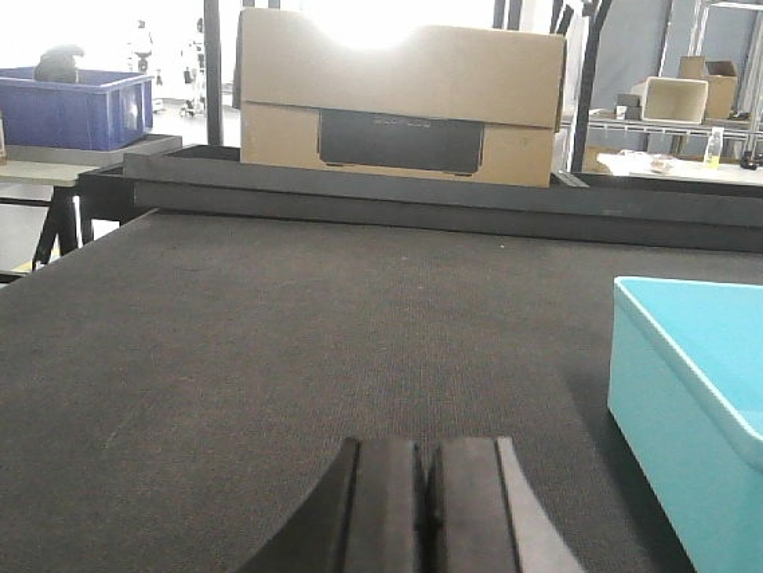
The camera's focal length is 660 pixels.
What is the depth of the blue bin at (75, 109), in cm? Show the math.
Actual span ≈ 12.4 cm
Endpoints: (74, 147), (77, 83)
Span in the image = √((77 − 74)² + (147 − 83)²) = 64 px
Distance from the camera = focal length × actual span / span in the image = 660 × 12.4 / 64 = 127.9 cm
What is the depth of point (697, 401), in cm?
31.8
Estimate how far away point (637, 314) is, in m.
0.405
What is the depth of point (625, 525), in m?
0.355
